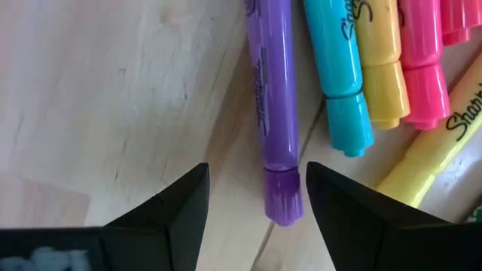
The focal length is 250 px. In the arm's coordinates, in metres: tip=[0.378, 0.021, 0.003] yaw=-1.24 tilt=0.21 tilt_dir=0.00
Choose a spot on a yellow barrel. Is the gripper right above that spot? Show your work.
Yellow barrel: pixel (444, 143)
Going straight down, the gripper lands at: (262, 175)
Offset right in the picture ≈ 0.083 m
Offset up in the picture ≈ 0.014 m
Picture right, in the arm's axes = (cos(yaw), sin(yaw)) = (cos(-1.24), sin(-1.24)) = (0.325, -0.946)
Picture up, in the arm's axes = (-sin(yaw), cos(yaw)) = (0.946, 0.325)
Move = offset right · picture right + offset up · picture up = 0.083 · (0.325, -0.946) + 0.014 · (0.946, 0.325) = (0.040, -0.074) m
Target = tip + move = (0.378, 0.021) + (0.040, -0.074) = (0.418, -0.053) m
Distance to move = √(0.040² + (-0.074)²) = 0.084 m
Lined up (within 0.02 m)? 0.084 ≥ 0.02, so no
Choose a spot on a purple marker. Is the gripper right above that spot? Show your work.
Purple marker: pixel (273, 113)
Going straight down, the gripper lands at: (262, 175)
Offset right in the picture ≈ 0.002 m
Offset up in the picture ≈ 0.028 m
Picture right, in the arm's axes = (cos(yaw), sin(yaw)) = (cos(-1.24), sin(-1.24)) = (0.325, -0.946)
Picture up, in the arm's axes = (-sin(yaw), cos(yaw)) = (0.946, 0.325)
Move = offset right · picture right + offset up · picture up = 0.002 · (0.325, -0.946) + 0.028 · (0.946, 0.325) = (0.027, 0.007) m
Target = tip + move = (0.378, 0.021) + (0.027, 0.007) = (0.405, 0.028) m
Distance to move = √(0.027² + 0.007²) = 0.028 m
Lined up (within 0.02 m)? 0.028 ≥ 0.02, so no
